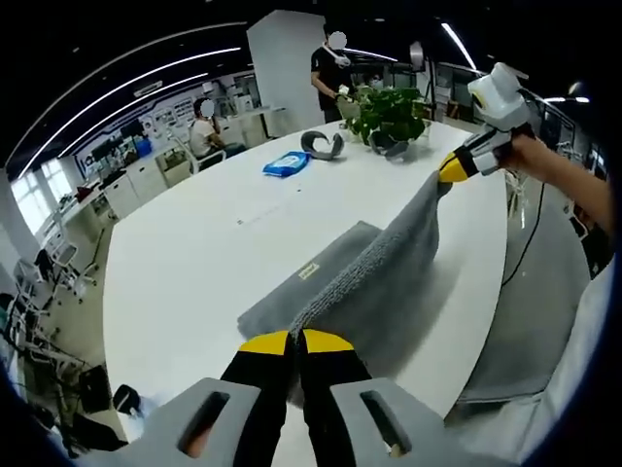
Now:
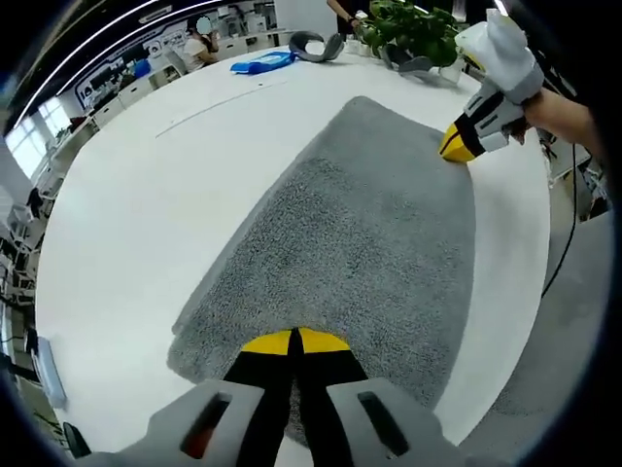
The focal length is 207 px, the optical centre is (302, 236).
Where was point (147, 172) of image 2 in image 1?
[247, 261]
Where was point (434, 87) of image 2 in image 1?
[411, 161]
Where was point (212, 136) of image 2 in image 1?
[291, 236]
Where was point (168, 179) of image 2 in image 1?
[274, 266]
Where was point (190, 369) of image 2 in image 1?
hidden
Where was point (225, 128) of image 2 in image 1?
[297, 230]
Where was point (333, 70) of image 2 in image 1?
[340, 166]
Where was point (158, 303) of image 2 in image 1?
hidden
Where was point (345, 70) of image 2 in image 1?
[348, 165]
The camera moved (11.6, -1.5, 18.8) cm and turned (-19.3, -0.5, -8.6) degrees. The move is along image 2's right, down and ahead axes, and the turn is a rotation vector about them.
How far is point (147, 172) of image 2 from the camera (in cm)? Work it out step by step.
Same point in image 1: (247, 261)
Lens distortion: too large to triangulate
Depth ≈ 22.3 cm
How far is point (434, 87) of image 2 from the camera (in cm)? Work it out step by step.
Same point in image 1: (411, 161)
Lens distortion: too large to triangulate
Depth ≈ 37.7 cm
